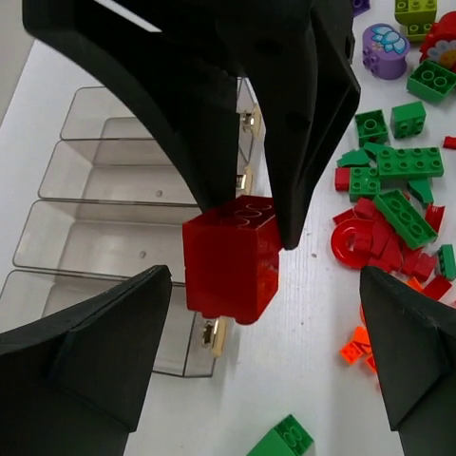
[request] Reading the photo as a north-up map, which of the purple brick seen at x=386, y=47 or the square green brick seen at x=371, y=125 would you reach first when walking in from its northern edge?
(a) the square green brick
(b) the purple brick
[reply] b
[request] If the robot must leave behind whichever item appears nearer the top of the photo, which of the purple brick seen at x=386, y=47 or the square green brick seen at x=371, y=125 does it take?
(a) the square green brick
(b) the purple brick
[reply] a
